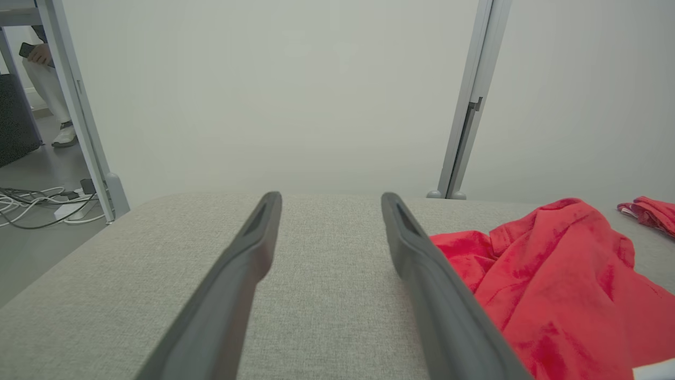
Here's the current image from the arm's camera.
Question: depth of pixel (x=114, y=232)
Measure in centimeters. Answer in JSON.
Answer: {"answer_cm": 36.1}

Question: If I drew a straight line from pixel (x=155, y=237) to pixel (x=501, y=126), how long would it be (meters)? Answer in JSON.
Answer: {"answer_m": 0.768}

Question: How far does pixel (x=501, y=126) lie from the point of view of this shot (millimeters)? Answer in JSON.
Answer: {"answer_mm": 669}

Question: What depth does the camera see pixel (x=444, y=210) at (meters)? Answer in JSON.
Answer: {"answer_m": 0.412}

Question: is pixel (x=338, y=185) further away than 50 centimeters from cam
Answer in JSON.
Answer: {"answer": true}

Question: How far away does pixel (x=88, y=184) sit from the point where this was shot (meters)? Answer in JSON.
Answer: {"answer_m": 1.155}

